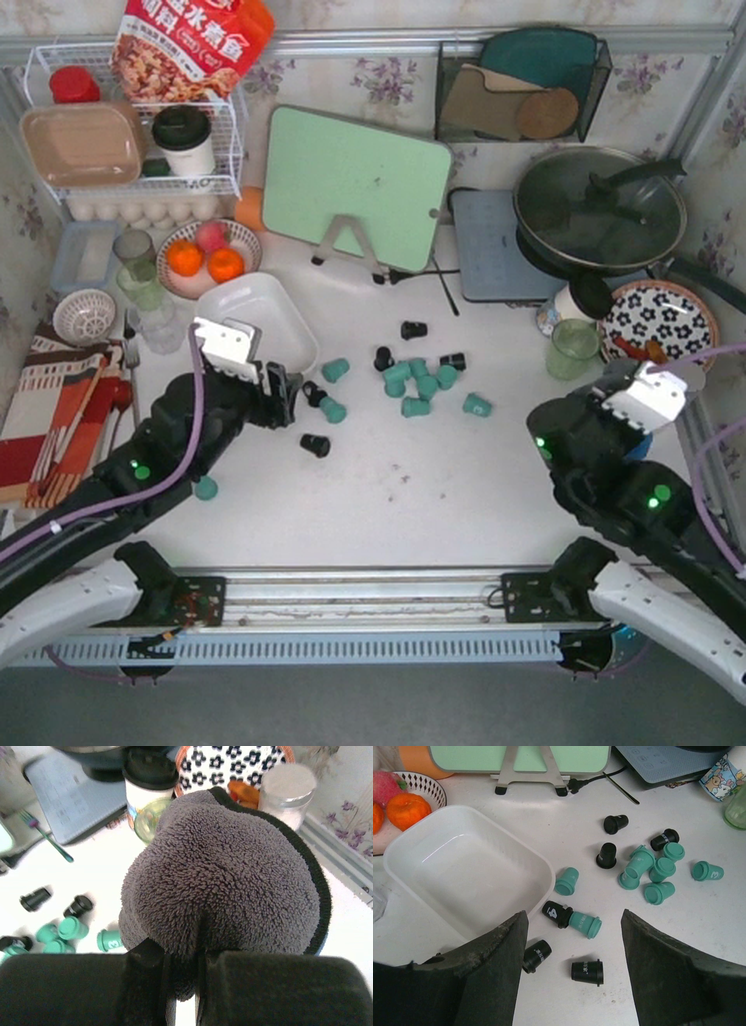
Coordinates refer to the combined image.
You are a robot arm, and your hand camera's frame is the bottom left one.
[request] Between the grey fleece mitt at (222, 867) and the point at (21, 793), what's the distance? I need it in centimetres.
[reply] 69.6 cm
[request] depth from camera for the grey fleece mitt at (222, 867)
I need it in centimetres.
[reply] 8.0 cm
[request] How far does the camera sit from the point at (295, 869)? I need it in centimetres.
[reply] 8.5 cm
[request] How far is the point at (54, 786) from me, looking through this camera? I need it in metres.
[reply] 0.490 m
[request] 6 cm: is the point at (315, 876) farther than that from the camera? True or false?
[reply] true
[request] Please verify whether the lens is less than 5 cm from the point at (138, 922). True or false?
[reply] false
